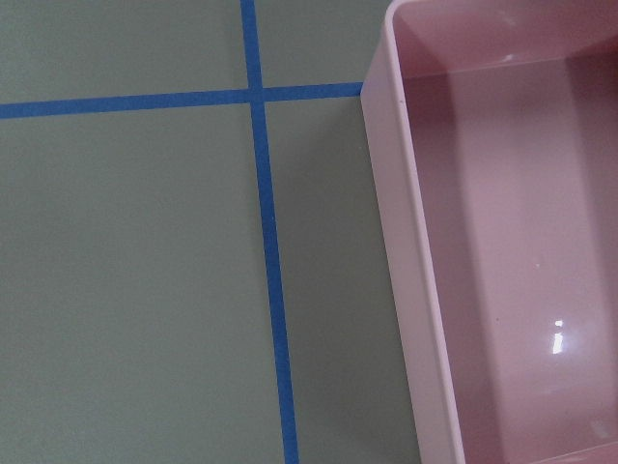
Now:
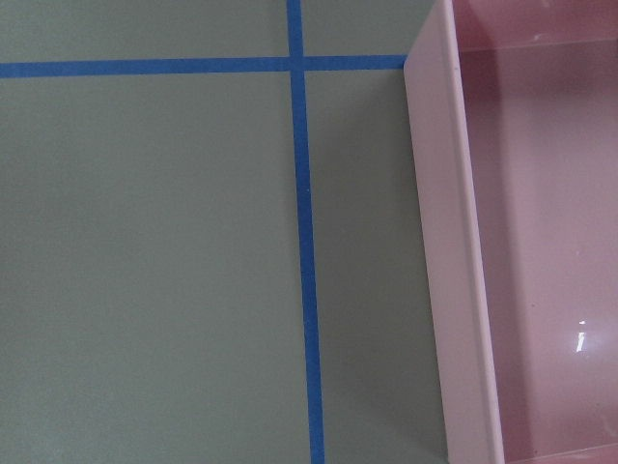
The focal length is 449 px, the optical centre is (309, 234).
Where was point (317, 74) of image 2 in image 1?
[276, 105]
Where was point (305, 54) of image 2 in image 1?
[264, 86]
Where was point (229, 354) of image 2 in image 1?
[201, 382]
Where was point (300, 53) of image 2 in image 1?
[259, 85]
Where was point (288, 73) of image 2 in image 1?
[248, 105]
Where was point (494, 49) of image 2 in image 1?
[447, 73]
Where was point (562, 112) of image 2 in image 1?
[516, 130]
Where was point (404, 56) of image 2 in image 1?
[360, 83]
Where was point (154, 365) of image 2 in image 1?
[128, 397]
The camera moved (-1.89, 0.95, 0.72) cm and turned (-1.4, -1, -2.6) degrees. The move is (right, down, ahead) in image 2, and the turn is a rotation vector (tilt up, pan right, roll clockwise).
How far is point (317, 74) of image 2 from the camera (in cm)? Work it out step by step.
Match in image 1: (276, 105)
Lens distortion: small
Corrected for the turn = (276, 105) rotated by (1.4, 1, 2.6) degrees = (290, 92)
Shift in x = 290 - 317 = -27 px
Pixels from centre = 290 - 309 = -19 px
Depth = (focal length * move right - pixels from centre * move ahead) / shift = (449 * (-1.89) - (-19) * 0.72) / (-27) = (-848.61 - (-13.68)) / (-27) = -834.93 / (-27) = 30.9 cm
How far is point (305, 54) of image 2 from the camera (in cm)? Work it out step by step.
Match in image 1: (264, 86)
Lens distortion: small
Corrected for the turn = (264, 86) rotated by (1.4, 1, 2.6) degrees = (279, 72)
Shift in x = 279 - 305 = -26 px
Pixels from centre = 279 - 309 = -30 px
Depth = (focal length * move right - pixels from centre * move ahead) / shift = (449 * (-1.89) - (-30) * 0.72) / (-26) = (-848.61 - (-21.6)) / (-26) = -827.01 / (-26) = 31.8 cm
